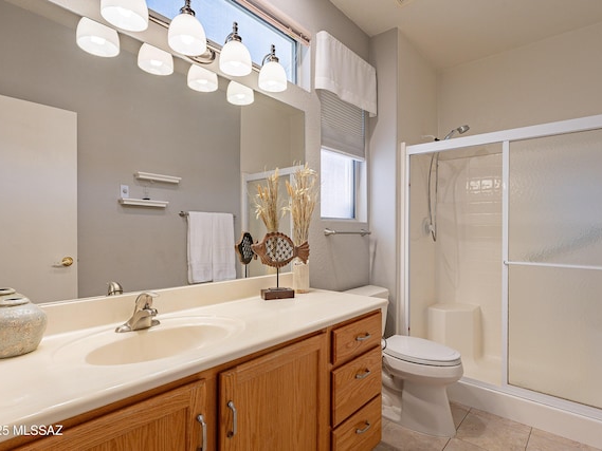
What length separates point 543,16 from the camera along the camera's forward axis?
7.46 ft

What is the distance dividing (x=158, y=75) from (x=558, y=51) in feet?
9.71

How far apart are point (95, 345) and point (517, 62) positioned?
136 inches

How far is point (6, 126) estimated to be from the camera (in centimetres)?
100

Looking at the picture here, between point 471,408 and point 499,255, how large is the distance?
126cm

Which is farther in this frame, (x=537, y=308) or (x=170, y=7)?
(x=537, y=308)

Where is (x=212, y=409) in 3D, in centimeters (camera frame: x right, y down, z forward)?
(-24, 50, 88)

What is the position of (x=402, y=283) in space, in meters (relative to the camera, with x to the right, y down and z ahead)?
(0.79, 0.45, 2.47)

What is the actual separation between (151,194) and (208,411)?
2.79 feet

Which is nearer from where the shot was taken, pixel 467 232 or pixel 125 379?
pixel 125 379

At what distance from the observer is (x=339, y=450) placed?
1292 millimetres

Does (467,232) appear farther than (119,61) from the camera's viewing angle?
Yes

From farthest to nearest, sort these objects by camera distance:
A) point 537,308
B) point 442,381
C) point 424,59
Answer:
1. point 424,59
2. point 537,308
3. point 442,381

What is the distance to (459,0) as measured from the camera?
2.14 metres

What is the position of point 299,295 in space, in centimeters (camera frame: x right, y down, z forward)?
(0, 37, 170)

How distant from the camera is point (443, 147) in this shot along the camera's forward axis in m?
2.32

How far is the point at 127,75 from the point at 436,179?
2466 mm

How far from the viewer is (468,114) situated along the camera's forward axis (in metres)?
2.92

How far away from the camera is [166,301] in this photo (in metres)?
1.32

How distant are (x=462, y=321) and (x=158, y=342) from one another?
2405mm

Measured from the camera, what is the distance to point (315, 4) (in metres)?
2.11

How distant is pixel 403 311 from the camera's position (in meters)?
2.46

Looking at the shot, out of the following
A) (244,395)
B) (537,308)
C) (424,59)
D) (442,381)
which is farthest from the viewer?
(424,59)
